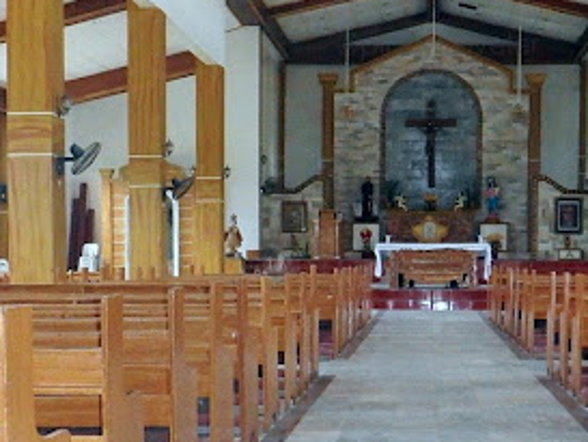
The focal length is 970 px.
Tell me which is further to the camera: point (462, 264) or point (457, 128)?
point (457, 128)

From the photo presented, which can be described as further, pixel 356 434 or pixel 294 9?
pixel 294 9

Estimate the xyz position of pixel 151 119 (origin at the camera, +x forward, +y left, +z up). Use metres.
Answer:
(12.51, 1.79, 1.29)

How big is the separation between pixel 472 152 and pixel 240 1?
766 cm

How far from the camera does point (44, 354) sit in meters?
2.61

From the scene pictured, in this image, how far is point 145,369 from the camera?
11.2ft

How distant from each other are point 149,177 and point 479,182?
11.9 meters

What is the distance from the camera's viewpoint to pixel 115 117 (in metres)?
21.6

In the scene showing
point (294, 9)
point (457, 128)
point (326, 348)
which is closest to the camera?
point (326, 348)

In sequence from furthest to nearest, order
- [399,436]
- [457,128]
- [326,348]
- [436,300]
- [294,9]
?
[457,128]
[294,9]
[436,300]
[326,348]
[399,436]

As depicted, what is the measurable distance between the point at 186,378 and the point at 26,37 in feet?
19.4

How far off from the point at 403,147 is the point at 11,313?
21.6 metres

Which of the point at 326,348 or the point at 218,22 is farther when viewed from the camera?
the point at 218,22

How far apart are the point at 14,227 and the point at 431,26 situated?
1612 centimetres

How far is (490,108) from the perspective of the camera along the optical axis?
22466 millimetres

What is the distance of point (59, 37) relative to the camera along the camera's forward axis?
893 centimetres

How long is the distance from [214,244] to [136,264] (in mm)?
3266

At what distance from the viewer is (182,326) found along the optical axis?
3.48m

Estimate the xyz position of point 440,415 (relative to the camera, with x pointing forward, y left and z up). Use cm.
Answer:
(552, -83, -110)

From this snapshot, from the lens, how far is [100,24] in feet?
53.3

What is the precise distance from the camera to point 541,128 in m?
22.5

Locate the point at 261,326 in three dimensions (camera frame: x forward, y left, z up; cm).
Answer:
(532, 17, -57)

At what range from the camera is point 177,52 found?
19789mm
